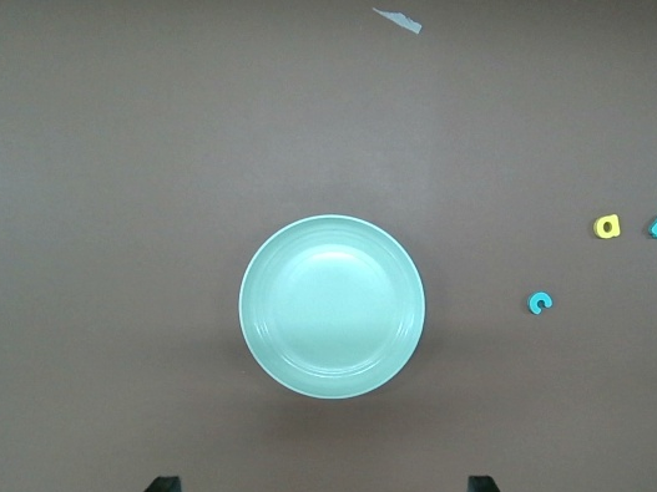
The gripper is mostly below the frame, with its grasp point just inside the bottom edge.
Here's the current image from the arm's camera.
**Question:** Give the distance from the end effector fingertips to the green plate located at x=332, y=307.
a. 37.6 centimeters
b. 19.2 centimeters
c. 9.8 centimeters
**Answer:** a

